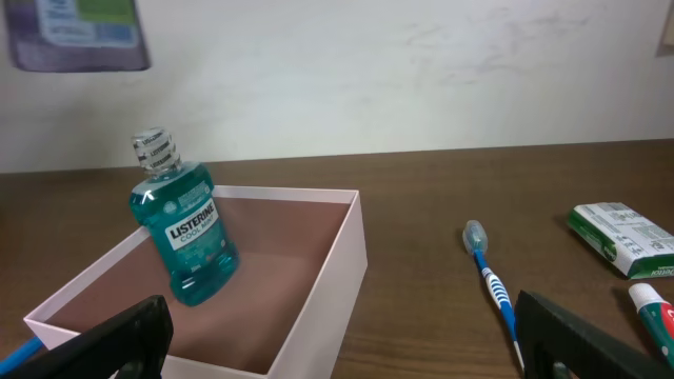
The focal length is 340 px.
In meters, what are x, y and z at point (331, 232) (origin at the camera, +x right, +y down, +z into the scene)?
(-0.003, 0.046, 0.356)

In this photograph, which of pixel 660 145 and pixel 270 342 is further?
pixel 660 145

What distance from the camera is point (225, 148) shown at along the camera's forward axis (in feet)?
2.263

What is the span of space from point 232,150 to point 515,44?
527mm

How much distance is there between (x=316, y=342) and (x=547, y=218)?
0.319 meters

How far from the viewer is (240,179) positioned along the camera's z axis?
615 millimetres

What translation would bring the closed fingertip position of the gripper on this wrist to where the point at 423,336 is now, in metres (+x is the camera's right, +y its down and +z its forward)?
(0.075, 0.088, 0.188)

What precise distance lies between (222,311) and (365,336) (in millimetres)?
147

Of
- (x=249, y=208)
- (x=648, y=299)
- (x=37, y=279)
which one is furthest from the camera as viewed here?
(x=37, y=279)

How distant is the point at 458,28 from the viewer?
506 mm

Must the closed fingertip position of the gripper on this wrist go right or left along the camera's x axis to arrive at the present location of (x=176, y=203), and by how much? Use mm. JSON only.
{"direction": "left", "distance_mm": 138}

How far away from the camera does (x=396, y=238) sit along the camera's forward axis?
0.402 m

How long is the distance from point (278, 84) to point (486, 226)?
412 millimetres

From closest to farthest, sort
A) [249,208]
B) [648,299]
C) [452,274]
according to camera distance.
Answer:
[648,299] < [452,274] < [249,208]

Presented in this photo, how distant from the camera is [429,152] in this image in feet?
1.987

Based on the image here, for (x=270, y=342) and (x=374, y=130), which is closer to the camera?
(x=270, y=342)

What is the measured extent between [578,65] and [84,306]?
2.184 feet

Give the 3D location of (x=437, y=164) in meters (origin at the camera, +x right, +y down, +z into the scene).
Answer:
(0.170, -0.038, 0.559)

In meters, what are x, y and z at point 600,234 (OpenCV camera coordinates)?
(0.257, 0.044, 0.325)

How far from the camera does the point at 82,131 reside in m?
0.733

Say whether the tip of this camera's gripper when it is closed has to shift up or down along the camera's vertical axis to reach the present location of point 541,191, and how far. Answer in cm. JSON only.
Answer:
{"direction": "up", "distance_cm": 3.1}

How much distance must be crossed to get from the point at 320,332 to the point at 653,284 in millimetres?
291

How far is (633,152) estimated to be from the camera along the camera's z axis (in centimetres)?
50.6

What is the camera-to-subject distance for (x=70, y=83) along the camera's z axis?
0.681 metres

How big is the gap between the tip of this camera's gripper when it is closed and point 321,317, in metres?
0.151

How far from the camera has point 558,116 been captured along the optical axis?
0.542 m
